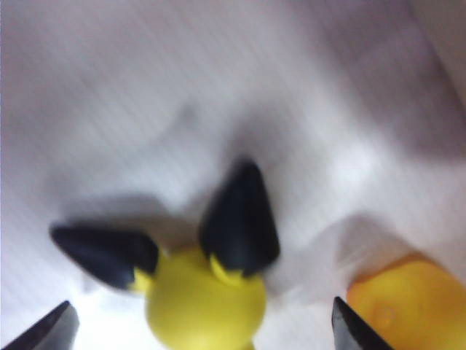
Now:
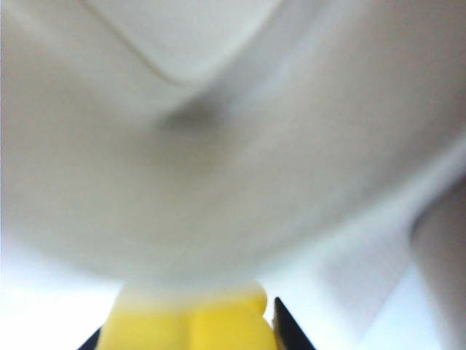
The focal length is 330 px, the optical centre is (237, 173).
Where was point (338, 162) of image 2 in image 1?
out of view
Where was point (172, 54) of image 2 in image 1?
out of view
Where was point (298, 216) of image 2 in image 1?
out of view
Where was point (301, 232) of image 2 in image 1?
out of view
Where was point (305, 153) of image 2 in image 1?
out of view
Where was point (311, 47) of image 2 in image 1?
out of view
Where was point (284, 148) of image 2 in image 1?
out of view
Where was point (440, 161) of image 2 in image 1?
out of view
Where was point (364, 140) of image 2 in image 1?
out of view
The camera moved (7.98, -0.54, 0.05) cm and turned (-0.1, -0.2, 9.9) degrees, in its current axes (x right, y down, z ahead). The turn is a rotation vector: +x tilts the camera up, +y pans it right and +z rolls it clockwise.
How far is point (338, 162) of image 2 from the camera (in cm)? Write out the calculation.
In image 1: out of view, so can't triangulate
Estimated depth: about 10.3 cm
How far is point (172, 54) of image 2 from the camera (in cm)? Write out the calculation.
In image 1: out of view, so can't triangulate
Estimated depth: about 8.4 cm
